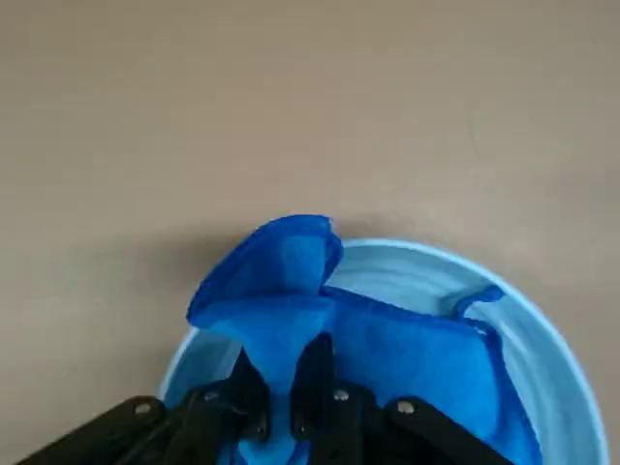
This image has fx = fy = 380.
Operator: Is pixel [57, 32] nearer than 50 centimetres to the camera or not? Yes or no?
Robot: Yes
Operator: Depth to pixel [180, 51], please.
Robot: 19.9 centimetres
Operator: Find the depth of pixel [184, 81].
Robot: 19.8 centimetres
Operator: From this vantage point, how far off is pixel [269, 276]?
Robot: 14.3 centimetres
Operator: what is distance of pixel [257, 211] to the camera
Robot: 19.4 centimetres
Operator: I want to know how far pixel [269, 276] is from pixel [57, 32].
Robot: 18.5 centimetres
